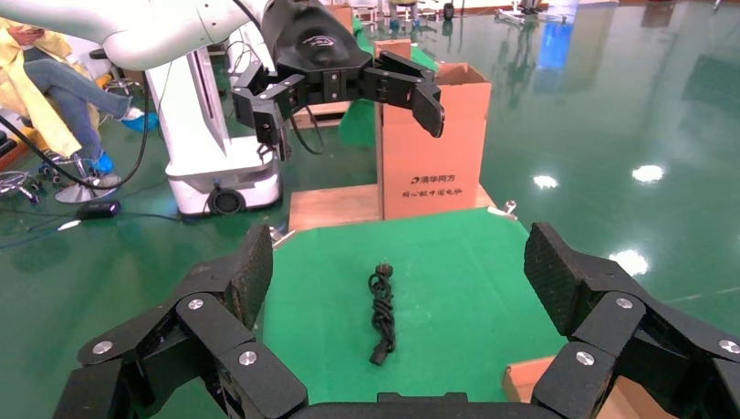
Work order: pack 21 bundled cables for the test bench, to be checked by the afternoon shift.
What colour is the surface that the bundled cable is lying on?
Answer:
The cable is lying on a green surface.
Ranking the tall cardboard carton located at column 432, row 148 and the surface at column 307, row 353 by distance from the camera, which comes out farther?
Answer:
The tall cardboard carton located at column 432, row 148
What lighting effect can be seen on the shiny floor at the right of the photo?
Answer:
Bright reflections of lights
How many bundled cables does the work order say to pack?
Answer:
21 cables
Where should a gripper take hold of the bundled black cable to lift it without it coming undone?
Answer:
Around its wrapped middle
